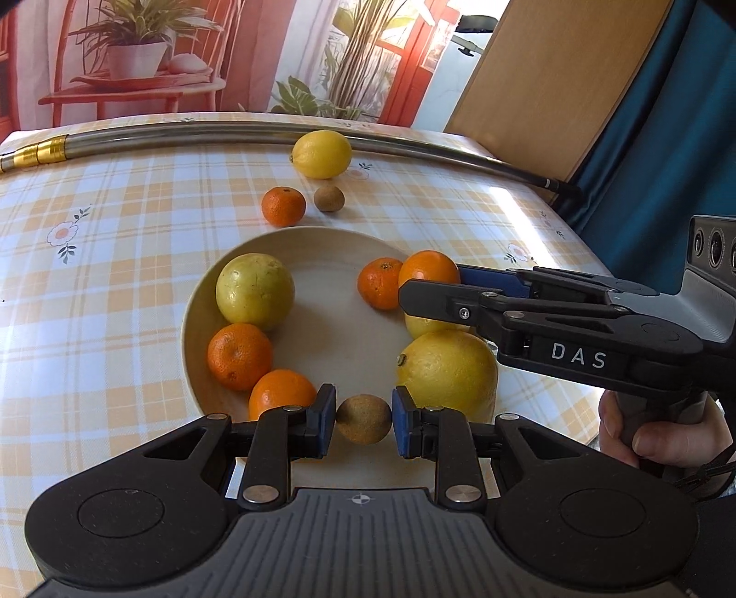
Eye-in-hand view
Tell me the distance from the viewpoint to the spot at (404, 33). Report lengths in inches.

23.8 in

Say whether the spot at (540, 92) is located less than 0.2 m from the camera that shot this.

No

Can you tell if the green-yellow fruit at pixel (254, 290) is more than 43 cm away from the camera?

No

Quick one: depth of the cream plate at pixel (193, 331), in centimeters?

16.9 cm

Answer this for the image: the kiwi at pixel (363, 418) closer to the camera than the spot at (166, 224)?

Yes

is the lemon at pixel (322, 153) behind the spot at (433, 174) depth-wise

No

